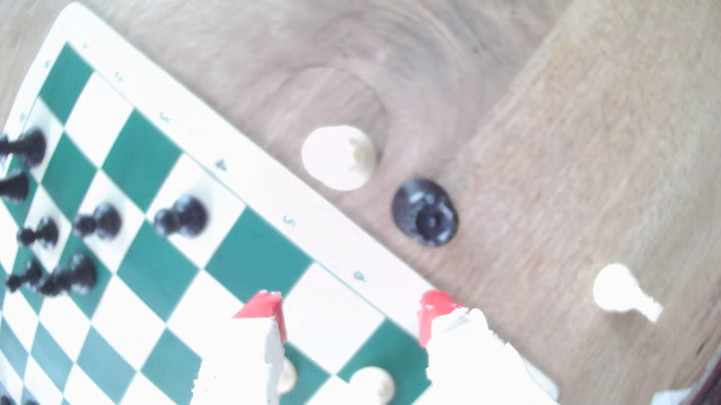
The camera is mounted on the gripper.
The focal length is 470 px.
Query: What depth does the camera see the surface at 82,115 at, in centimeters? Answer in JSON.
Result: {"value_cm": 19.1}
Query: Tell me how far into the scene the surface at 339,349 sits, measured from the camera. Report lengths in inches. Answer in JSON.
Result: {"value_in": 7.7}
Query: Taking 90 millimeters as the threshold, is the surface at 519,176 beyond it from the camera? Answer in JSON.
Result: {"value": true}
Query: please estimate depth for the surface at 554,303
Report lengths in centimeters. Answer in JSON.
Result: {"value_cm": 19.2}
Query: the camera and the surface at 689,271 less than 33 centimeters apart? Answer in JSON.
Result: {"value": true}
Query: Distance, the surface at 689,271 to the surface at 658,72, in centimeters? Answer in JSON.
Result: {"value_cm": 10.6}
